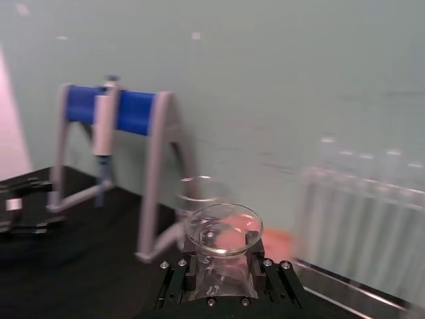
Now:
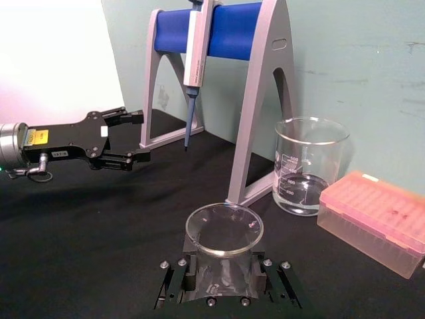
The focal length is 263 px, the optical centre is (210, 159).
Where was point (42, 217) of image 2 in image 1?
out of view
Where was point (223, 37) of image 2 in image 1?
[128, 116]
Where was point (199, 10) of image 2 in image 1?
[106, 94]
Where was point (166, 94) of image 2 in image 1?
[77, 152]
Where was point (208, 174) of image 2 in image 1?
[122, 229]
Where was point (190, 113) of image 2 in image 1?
[102, 178]
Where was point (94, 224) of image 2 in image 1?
[0, 300]
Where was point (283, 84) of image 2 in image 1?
[179, 152]
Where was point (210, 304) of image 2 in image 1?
on the gripper
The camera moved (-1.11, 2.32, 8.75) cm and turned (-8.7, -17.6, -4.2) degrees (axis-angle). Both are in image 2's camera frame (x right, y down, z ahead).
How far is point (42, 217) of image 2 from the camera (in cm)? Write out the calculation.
Match in image 1: out of view, so can't triangulate
Estimated depth ≈ 39.1 cm
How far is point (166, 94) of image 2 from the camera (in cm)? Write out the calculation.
Match in image 1: (77, 152)
Lens distortion: small
Without the rotation = (77, 152) rotated by (8.7, 17.6, 4.2) degrees = (168, 108)
Shift in y = 108 - 94 = 14 px
Pixels from centre = 108 - 159 = -51 px
Depth = (focal length × move down - pixels from centre × move ahead) / shift = (263 × 2.32 - (-51) × 8.75) / 14 = (610.16 - (-446.25)) / 14 = 1056.41 / 14 = 75.5 cm
